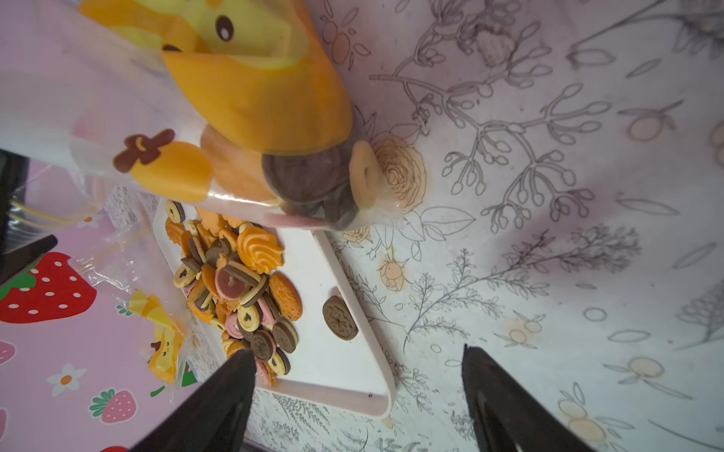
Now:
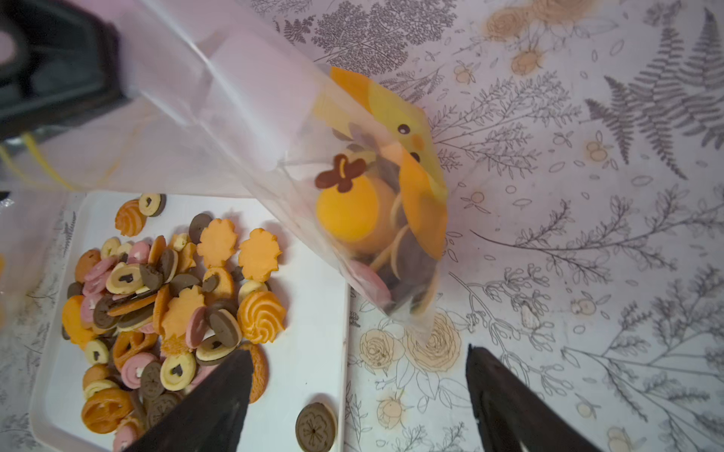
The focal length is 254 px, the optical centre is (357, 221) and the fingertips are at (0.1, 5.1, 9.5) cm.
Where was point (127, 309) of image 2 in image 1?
[196, 292]
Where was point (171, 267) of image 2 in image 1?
[197, 250]
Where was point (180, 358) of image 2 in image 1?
[241, 308]
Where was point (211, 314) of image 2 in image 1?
[225, 270]
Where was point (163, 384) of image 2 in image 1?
[245, 329]
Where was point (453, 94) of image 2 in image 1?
out of view
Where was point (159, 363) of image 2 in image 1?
[241, 316]
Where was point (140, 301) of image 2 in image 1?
[198, 284]
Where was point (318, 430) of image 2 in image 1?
[340, 318]
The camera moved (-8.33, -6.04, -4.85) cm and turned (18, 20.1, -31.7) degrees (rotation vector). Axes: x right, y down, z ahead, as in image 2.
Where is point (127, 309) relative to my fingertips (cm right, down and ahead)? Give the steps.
In image 1: (196, 292)
Lens distortion: small
Without the rotation = (196, 292) rotated by (-18, -20.1, 31.7) degrees = (-55, 247)
Disparity in x = -55 - 127 = -182 px
Pixels from centre = -55 - 357 = -412 px
Depth = (focal length * move right - pixels from centre * move ahead) / disparity = (254 * (-8.33) - (-412) * (-4.85)) / (-182) = (-2115.82 - 1998.2) / (-182) = -4114.02 / (-182) = 22.6 cm
Right of the camera: about -20.5 cm
Down from the camera: about 7.3 cm
Offset = (right, down, depth) - fingertips = (-20.5, 7.3, 22.6) - (0.1, 5.1, 9.5) = (-20.6, 2.2, 13.1) cm
Between the fingers? no
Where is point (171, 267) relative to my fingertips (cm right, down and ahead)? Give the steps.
In image 1: (197, 250)
Lens distortion: small
Without the rotation = (197, 250) rotated by (-18, -20.1, 31.7) degrees = (10, 197)
Disparity in x = 10 - 171 = -161 px
Pixels from centre = 10 - 357 = -347 px
Depth = (focal length * move right - pixels from centre * move ahead) / disparity = (254 * (-8.33) - (-347) * (-4.85)) / (-161) = (-2115.82 - 1682.95) / (-161) = -3798.77 / (-161) = 23.6 cm
Right of the camera: about -17.3 cm
Down from the camera: about 4.0 cm
Offset = (right, down, depth) - fingertips = (-17.3, 4.0, 23.6) - (0.1, 5.1, 9.5) = (-17.4, -1.1, 14.1) cm
Between the fingers? no
